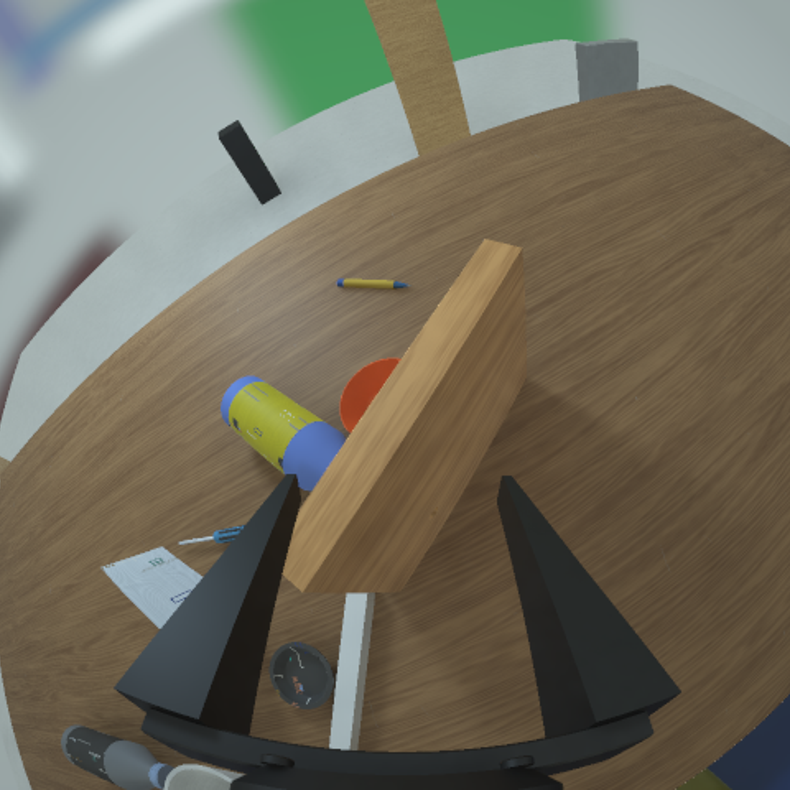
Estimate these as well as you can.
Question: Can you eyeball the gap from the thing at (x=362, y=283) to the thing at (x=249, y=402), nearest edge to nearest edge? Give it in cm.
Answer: 14.7

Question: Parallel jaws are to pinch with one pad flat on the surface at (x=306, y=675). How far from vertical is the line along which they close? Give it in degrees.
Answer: 0

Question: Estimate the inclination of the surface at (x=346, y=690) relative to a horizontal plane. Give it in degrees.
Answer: 1

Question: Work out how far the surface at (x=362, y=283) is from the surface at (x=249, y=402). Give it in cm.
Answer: 18.9

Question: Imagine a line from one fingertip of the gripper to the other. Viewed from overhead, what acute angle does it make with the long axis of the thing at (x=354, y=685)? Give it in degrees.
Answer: 84

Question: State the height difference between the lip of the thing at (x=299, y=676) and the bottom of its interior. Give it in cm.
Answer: 1.0

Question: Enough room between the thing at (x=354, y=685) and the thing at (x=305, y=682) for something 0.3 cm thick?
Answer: Yes

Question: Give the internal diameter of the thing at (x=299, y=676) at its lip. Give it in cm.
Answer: 5.0

